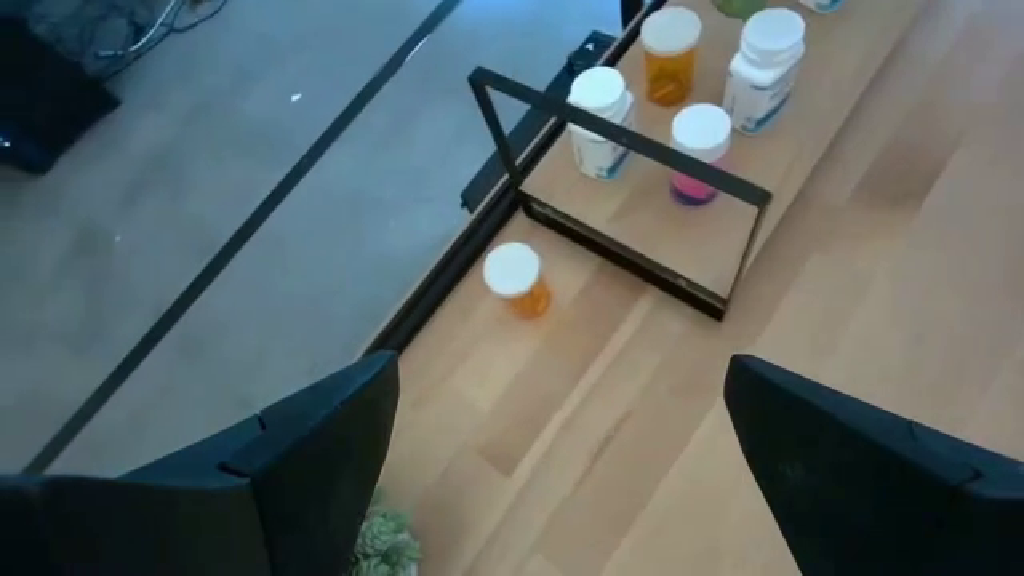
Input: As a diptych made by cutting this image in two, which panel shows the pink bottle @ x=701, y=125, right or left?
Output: right
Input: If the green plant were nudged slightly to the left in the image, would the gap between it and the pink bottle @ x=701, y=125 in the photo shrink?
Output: no
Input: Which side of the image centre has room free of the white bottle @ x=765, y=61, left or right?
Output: left
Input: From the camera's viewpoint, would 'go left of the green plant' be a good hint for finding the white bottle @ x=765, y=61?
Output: no
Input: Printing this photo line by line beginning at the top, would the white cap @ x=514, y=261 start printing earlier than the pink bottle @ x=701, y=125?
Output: no
